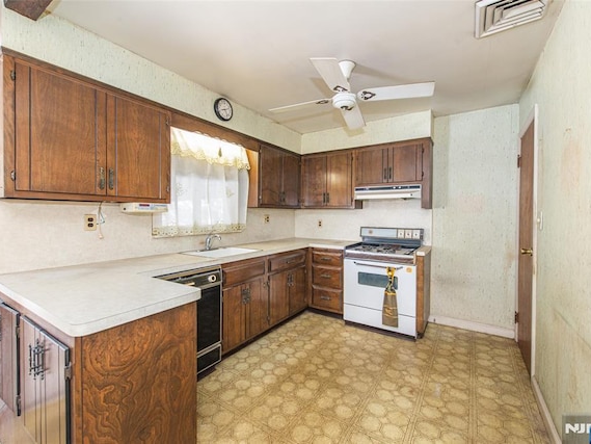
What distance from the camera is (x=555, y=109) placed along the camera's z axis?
1760 mm

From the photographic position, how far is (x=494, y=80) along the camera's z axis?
257 centimetres

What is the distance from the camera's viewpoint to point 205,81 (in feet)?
8.77

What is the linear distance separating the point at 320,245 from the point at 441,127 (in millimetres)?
2112

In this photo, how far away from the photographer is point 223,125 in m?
3.01

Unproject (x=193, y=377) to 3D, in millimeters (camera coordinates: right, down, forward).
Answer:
(-521, 798, 1443)

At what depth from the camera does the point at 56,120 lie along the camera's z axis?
5.70 feet

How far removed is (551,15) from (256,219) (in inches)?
125

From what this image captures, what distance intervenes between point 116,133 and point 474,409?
318 cm

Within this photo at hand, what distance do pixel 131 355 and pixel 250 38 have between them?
6.82ft

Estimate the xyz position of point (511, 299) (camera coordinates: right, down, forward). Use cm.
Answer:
(240, 87, 313)

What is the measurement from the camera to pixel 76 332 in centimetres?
101

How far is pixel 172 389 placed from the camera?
134 centimetres

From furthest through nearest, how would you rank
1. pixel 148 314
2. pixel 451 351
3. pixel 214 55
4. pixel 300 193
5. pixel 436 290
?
1. pixel 300 193
2. pixel 436 290
3. pixel 451 351
4. pixel 214 55
5. pixel 148 314

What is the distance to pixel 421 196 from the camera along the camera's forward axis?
3.28 metres

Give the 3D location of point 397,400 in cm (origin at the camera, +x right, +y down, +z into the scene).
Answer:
(74, 129, 203)

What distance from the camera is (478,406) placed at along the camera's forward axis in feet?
6.48

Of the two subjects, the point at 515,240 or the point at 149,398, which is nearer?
the point at 149,398

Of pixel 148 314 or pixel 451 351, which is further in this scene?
pixel 451 351

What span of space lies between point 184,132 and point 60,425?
7.33 ft

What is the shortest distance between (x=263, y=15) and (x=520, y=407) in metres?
3.16

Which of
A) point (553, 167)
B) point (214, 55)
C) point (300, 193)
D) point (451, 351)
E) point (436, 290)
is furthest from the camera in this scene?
point (300, 193)

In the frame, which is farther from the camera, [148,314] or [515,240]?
[515,240]
